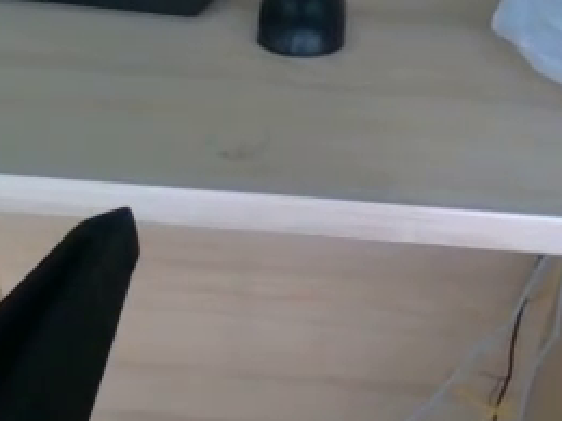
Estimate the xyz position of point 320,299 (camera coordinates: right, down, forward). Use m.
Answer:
(0.053, 0.114, 0.890)

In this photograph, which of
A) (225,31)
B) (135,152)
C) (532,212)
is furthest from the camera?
(225,31)

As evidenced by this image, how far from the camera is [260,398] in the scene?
3.313 ft

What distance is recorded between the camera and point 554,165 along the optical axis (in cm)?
31.0

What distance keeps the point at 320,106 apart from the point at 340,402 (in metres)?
0.721

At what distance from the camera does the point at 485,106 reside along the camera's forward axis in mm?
356

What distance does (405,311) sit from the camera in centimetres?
88.2

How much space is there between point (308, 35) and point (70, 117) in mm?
138

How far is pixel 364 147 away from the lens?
32.2 centimetres

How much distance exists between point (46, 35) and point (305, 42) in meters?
0.147

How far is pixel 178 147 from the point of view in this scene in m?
0.321

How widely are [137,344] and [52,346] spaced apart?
2.993 feet

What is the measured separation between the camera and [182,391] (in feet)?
3.353

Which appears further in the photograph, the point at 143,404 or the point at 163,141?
the point at 143,404

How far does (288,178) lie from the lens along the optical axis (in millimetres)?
302

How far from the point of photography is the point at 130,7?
1.474ft

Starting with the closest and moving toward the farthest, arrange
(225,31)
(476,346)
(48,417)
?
(48,417), (225,31), (476,346)

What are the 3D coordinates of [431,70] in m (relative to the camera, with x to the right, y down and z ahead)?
(0.084, -0.077, 0.388)

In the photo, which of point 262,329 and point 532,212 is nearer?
point 532,212

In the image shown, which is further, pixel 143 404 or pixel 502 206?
pixel 143 404

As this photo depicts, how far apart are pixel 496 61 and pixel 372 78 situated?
0.078 meters

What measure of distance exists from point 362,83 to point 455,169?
91mm

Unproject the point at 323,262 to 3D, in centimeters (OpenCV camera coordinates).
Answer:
(5.3, 6.4, 85.5)
